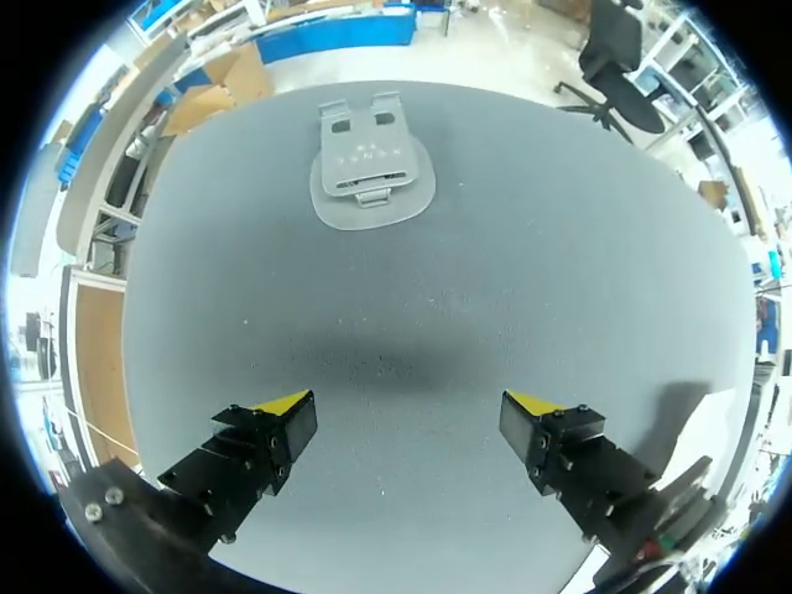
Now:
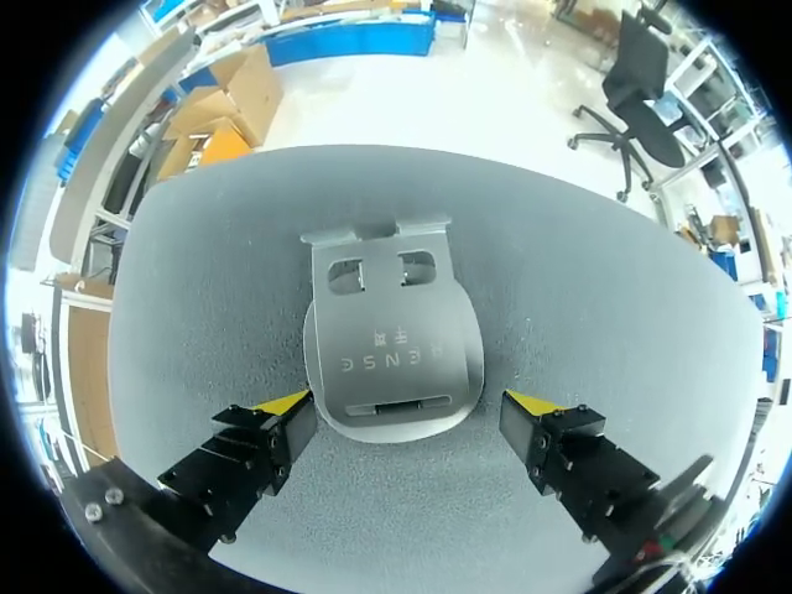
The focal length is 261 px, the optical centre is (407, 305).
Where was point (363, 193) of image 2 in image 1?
[352, 103]
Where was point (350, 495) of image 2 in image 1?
[334, 294]
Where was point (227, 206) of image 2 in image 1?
[257, 123]
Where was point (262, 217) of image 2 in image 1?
[285, 123]
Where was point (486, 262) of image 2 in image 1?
[434, 129]
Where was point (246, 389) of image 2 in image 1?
[261, 220]
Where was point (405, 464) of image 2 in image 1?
[381, 254]
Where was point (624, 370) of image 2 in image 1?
[568, 205]
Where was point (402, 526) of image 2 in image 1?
[382, 330]
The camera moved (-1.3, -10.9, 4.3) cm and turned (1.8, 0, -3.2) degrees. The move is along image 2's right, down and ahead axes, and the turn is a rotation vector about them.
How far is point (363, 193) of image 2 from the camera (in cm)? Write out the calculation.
Match in image 1: (352, 103)
Lens distortion: too large to triangulate
Depth by eye ≈ 13.4 cm
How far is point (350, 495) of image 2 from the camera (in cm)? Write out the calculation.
Match in image 1: (334, 294)
Lens distortion: too large to triangulate
Depth by eye ≈ 11.3 cm
